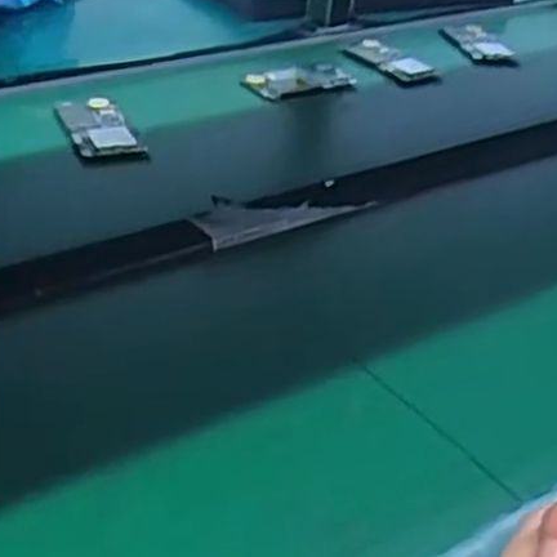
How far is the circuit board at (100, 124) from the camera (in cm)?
86.0
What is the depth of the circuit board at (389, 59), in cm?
108.1
